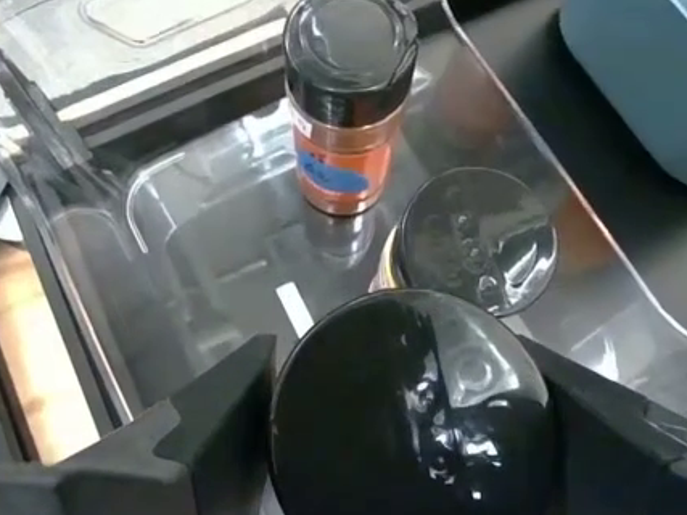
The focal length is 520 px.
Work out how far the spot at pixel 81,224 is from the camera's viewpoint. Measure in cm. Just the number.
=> 25.1
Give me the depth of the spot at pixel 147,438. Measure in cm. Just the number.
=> 6.3
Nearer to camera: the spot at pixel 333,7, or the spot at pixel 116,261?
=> spot at pixel 333,7
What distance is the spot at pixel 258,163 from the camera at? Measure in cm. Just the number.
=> 27.2
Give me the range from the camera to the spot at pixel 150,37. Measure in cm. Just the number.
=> 27.1
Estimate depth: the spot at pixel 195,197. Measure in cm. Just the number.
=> 26.6
